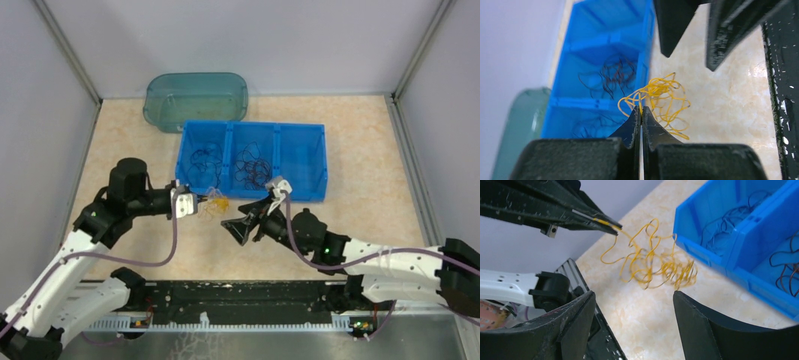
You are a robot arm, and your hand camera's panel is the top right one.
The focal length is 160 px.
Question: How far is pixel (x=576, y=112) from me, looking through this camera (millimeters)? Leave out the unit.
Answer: 478

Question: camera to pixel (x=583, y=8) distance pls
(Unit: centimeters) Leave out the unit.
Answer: 48.9

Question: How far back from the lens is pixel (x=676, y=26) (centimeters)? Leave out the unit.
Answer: 19.8

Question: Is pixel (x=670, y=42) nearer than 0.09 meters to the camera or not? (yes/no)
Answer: no

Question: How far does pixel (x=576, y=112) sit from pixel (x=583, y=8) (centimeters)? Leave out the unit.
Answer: 31.7

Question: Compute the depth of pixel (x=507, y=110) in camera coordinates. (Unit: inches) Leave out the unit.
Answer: 21.8

